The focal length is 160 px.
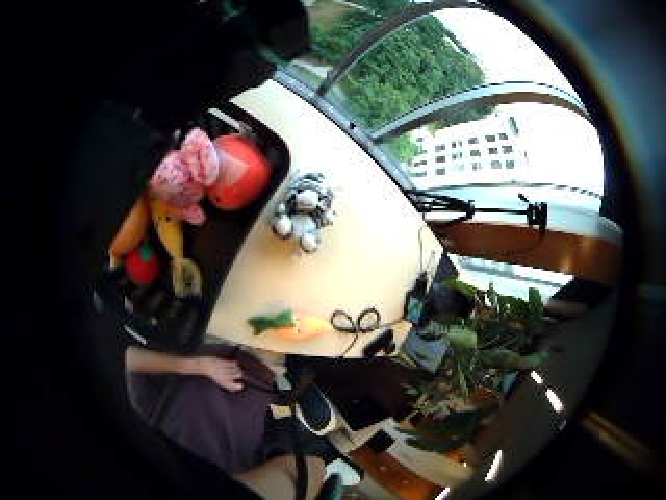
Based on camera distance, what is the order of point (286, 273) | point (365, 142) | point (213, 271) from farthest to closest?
point (365, 142)
point (286, 273)
point (213, 271)

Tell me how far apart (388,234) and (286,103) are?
480 mm

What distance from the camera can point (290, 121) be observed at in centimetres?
30.7

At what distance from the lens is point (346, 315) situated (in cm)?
43.8

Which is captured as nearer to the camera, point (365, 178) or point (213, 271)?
point (213, 271)

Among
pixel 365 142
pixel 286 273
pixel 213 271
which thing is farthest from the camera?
pixel 365 142

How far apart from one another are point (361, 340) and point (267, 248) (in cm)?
44.8

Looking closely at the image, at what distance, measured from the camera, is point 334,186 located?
1.292 ft

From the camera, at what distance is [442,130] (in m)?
0.602

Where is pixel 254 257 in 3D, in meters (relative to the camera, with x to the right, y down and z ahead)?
(-0.175, 0.034, 0.307)

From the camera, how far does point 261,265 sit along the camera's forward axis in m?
0.316

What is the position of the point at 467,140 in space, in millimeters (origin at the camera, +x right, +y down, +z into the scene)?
(684, -532, 576)

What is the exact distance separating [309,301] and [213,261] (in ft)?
0.795

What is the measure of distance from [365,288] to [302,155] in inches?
16.17

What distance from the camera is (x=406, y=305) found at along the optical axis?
1.952 feet

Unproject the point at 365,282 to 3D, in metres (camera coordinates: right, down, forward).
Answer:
(0.084, 0.126, 0.469)

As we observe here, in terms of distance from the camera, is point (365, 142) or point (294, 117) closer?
point (294, 117)

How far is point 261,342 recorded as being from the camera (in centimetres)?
32.5

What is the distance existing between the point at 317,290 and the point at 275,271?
0.395 ft

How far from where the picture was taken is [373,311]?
50.4 cm

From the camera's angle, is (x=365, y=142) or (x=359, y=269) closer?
(x=359, y=269)

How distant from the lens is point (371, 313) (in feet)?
1.647

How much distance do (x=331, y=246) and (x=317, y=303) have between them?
0.506 ft
